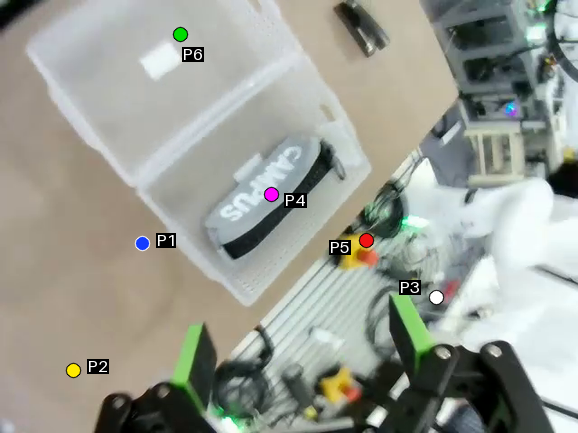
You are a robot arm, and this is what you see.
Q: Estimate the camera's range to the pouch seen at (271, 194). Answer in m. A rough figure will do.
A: Estimated at 0.43m.
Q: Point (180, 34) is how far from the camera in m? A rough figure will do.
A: The camera is 0.38m from point (180, 34).
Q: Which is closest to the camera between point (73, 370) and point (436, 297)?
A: Point (73, 370), it seems.
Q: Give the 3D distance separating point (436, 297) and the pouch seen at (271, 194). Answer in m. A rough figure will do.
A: Close to 0.89m.
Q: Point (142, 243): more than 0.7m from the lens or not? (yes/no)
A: No
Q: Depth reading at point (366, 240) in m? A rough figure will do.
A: 0.74m or so.
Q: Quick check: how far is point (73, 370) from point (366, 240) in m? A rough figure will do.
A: That's roughly 0.64m.
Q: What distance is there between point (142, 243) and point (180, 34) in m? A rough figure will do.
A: approx 0.29m
